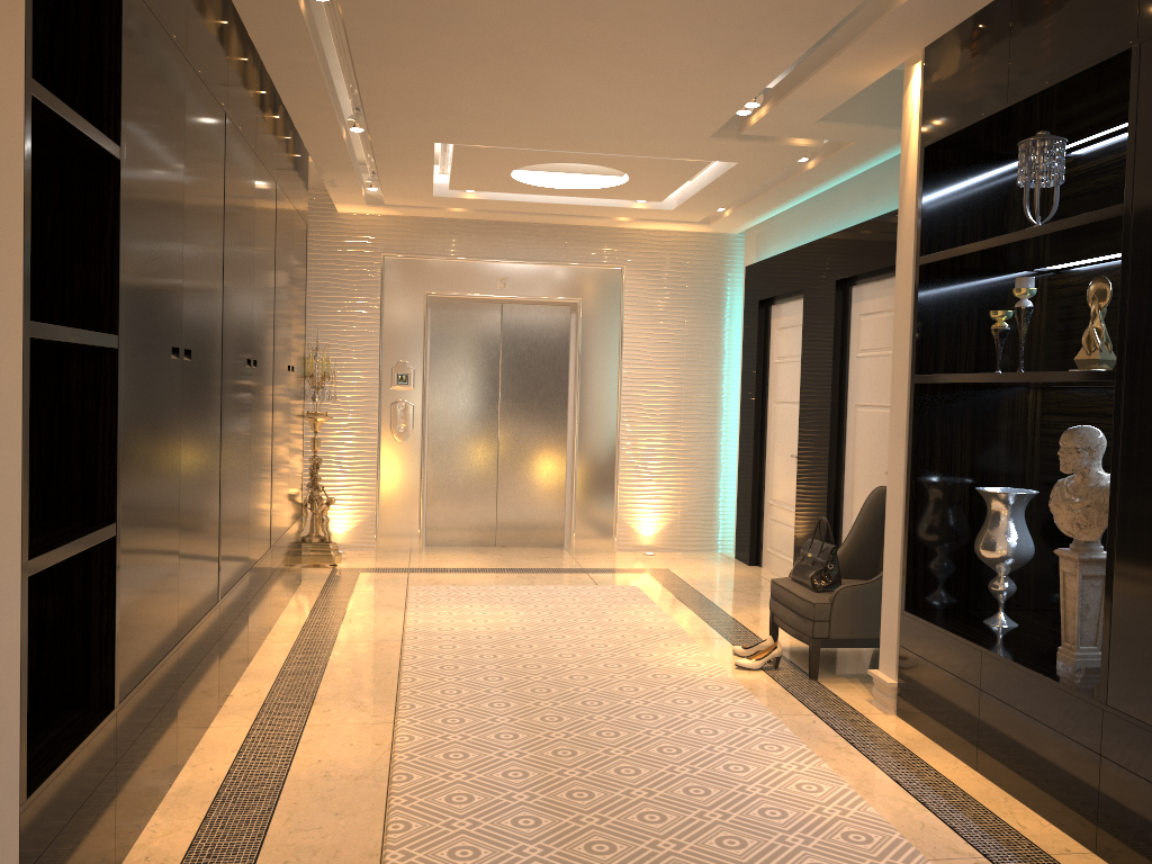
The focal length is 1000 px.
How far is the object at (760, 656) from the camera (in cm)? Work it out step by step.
Opposite edges: (733, 658), (781, 655)
Actual size ≈ 23.0 cm
Size in pixels = √((781 - 733)² + (658 - 655)²) = 48 px
Depth = focal length × actual size / size in pixels = 1000 × 23.0 / 48 = 479.2 cm
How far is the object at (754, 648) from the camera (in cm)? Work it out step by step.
Opposite edges: (733, 654), (776, 642)
Actual size ≈ 22.4 cm
Size in pixels = √((776 - 733)² + (654 - 642)²) = 45 px
Depth = focal length × actual size / size in pixels = 1000 × 22.4 / 45 = 497.8 cm
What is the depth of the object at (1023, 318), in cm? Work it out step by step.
Opposite edges: (1016, 277), (1001, 373)
Actual size ≈ 35.8 cm
Size in pixels = √((1016 - 1001)² + (373 - 277)²) = 97 px
Depth = focal length × actual size / size in pixels = 1000 × 35.8 / 97 = 369.1 cm
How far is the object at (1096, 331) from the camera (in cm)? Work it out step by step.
Opposite edges: (1095, 277), (1095, 369)
Actual size ≈ 30.0 cm
Size in pixels = 369 - 277 = 92 px
Depth = focal length × actual size / size in pixels = 1000 × 30.0 / 92 = 326.1 cm
